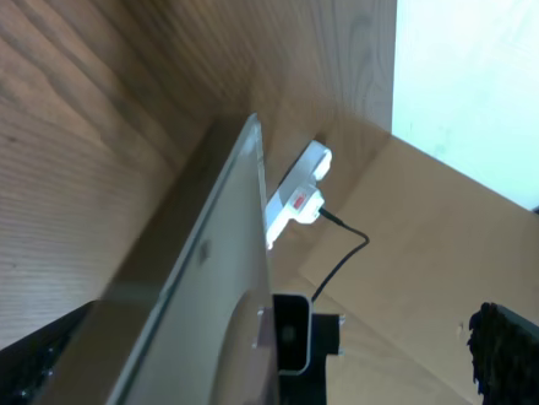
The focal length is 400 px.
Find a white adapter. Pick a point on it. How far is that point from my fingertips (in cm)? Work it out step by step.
Where the fingertips would meet: at (295, 325), depth ≈ 9.5 cm
White adapter: at (294, 203), depth ≈ 52.4 cm
Forward = object depth - fingertip depth = 52.4 - 9.5 = 42.9 cm
Right of the fingertips ≈ -0.6 cm
Down from the fingertips ≈ -0.9 cm
Straight-line distance = √(forward² + right² + down²) = √(42.9² + (-0.6)² + (-0.9)²) = 42.9 cm
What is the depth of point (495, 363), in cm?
8.8
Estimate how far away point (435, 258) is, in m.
0.88
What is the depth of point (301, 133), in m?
0.51
